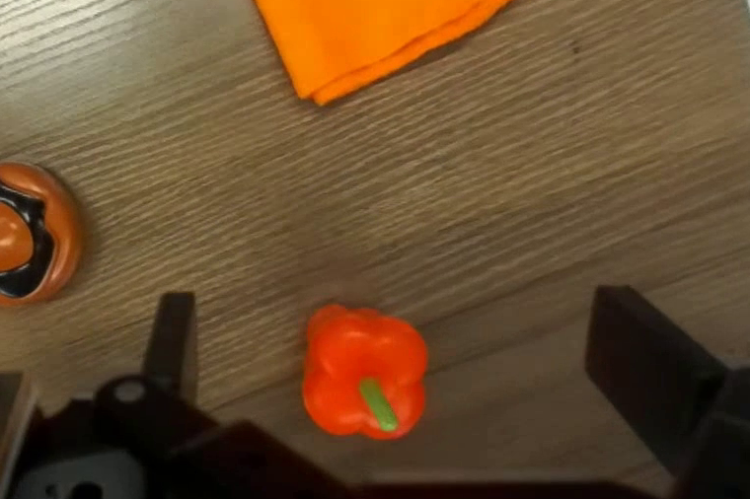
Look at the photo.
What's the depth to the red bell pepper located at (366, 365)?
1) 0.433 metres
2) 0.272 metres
2
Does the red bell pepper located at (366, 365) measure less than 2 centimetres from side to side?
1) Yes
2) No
2
